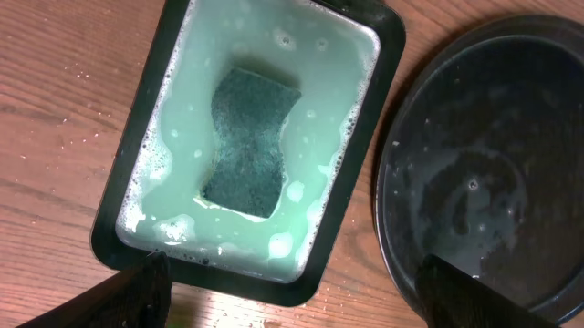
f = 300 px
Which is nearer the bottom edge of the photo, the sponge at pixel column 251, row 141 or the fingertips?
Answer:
the fingertips
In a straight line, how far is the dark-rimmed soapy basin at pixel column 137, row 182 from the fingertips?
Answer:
20.2 cm
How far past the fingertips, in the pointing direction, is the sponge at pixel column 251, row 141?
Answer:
16.3 cm
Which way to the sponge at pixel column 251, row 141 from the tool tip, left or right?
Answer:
left
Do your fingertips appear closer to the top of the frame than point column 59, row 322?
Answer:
yes
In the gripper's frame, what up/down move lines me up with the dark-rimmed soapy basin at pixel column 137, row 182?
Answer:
5.1 cm down
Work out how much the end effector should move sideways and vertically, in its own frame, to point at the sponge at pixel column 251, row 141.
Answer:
3.5 cm left / 2.1 cm down
